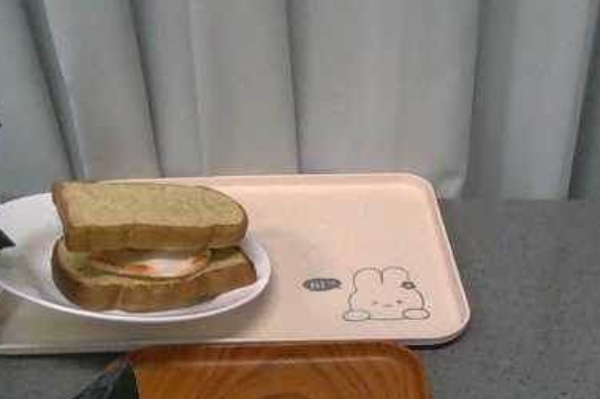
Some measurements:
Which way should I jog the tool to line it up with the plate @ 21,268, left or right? left
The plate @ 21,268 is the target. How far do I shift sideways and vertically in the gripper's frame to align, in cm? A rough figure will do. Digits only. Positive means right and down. [-24, 18]
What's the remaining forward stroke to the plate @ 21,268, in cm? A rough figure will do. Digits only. 31
